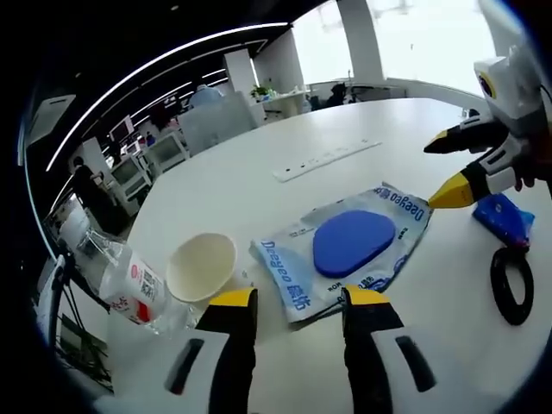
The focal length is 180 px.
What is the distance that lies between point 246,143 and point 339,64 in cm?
327.8

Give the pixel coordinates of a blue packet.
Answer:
(501, 217)

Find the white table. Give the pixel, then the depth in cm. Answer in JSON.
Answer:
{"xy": [259, 172], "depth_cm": 41.5}

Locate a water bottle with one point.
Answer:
[129, 285]

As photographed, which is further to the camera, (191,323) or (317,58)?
(317,58)

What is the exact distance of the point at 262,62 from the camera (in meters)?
4.574

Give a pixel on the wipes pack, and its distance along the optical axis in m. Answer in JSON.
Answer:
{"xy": [345, 246], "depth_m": 0.195}

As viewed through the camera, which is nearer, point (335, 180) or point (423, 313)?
point (423, 313)

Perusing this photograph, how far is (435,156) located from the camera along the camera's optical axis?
0.324 metres

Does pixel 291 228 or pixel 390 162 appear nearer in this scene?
pixel 291 228

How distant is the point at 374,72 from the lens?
1970mm

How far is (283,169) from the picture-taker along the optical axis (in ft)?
1.313

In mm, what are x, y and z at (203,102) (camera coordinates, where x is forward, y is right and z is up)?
(1729, -1085, 1340)

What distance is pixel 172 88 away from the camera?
351.6cm

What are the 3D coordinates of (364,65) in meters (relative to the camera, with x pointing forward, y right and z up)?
(2.027, 1.128, 2.337)

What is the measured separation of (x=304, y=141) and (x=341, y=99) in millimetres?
2178

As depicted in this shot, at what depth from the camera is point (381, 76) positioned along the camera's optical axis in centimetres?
191.0

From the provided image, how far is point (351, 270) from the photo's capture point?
0.174m

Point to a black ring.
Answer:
(511, 285)

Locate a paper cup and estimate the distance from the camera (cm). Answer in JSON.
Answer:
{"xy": [203, 268], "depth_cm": 14.3}

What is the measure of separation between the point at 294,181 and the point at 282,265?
0.198 metres

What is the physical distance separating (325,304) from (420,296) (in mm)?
100

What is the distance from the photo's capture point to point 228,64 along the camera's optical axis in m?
3.805
